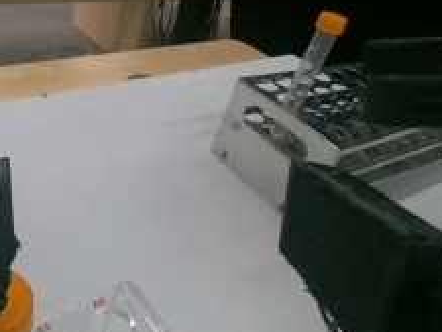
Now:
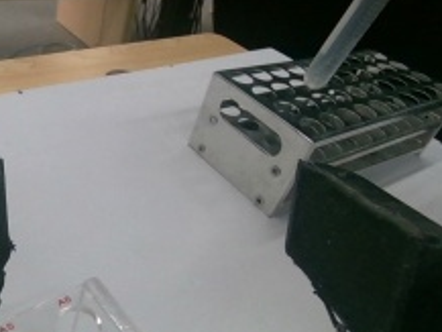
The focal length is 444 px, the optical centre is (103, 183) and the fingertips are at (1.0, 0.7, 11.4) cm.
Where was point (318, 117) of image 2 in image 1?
[344, 124]
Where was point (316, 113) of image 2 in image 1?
[342, 120]
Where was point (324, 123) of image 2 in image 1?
[351, 130]
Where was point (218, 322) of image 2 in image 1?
[245, 328]
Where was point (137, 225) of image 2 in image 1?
[162, 229]
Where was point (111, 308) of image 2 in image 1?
[144, 311]
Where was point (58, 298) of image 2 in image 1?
[92, 300]
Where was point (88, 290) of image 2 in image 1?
[122, 292]
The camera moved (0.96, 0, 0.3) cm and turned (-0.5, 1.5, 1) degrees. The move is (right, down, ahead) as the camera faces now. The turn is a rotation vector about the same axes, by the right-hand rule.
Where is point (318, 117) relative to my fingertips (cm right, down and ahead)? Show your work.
Match in image 1: (344, 124)
Lens distortion: small, but the shift is too small to rely on once the turn is undone
Depth: about 32.4 cm
Right of the camera = (x - centre x) * depth / focal length = (318 - 103) * 32.4 / 444 = 15.7 cm
Down from the camera = (y - centre y) * depth / focal length = (117 - 183) * 32.4 / 444 = -4.8 cm
From the fingertips = (right, down, depth) - fingertips = (15.7, -4.8, 32.4) - (1.0, 0.7, 11.4) = (14.7, -5.5, 21.0) cm
Between the fingers? no
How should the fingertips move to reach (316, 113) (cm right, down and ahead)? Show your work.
Match in image 1: (342, 120)
Lens distortion: small, but the shift is too small to rely on once the turn is undone
Depth: about 32.9 cm
Right of the camera = (x - centre x) * depth / focal length = (316 - 103) * 32.9 / 444 = 15.8 cm
Down from the camera = (y - centre y) * depth / focal length = (113 - 183) * 32.9 / 444 = -5.2 cm
From the fingertips = (right, down, depth) - fingertips = (15.8, -5.2, 32.9) - (1.0, 0.7, 11.4) = (14.8, -5.9, 21.5) cm
Between the fingers? no
